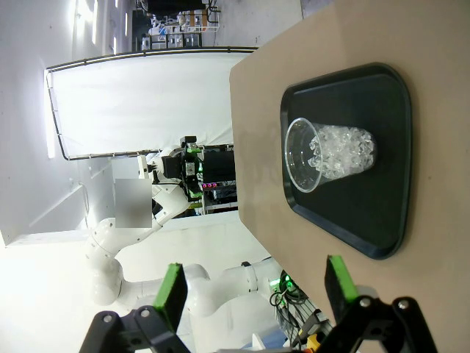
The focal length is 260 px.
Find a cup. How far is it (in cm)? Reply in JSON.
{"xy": [322, 154], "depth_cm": 29.1}
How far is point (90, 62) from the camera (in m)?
2.085
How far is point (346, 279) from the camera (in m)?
0.105
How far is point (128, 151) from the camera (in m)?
2.404
